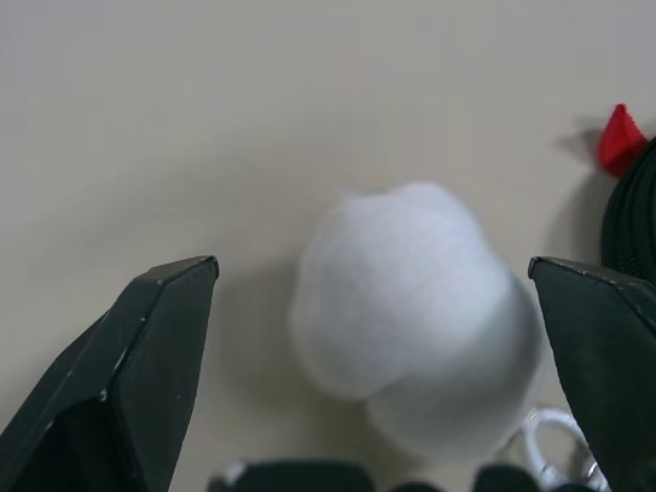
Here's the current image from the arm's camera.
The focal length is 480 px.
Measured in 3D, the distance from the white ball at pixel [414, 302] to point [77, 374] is 6.0 cm.
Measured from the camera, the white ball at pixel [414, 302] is 9.6 cm away.
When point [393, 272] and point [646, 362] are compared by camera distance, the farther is point [393, 272].
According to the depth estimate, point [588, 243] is 15.4 cm from the camera.
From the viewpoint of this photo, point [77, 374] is 6.2 cm away.
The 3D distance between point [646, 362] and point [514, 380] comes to 3.5 cm.
